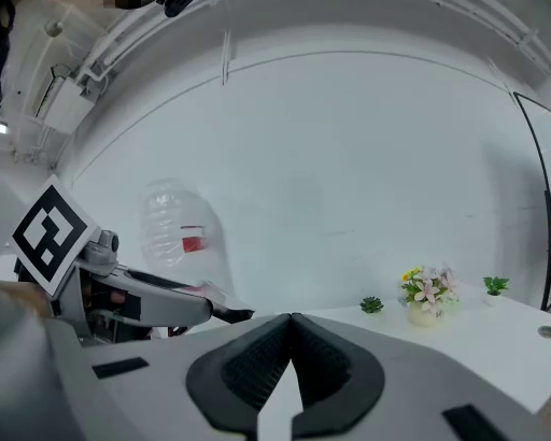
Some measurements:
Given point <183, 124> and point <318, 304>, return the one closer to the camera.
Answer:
Point <318, 304>
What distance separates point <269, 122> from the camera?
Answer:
30.1 inches
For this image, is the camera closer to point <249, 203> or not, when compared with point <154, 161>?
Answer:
Yes
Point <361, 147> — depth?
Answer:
25.7 inches
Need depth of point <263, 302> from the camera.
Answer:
27.5 inches
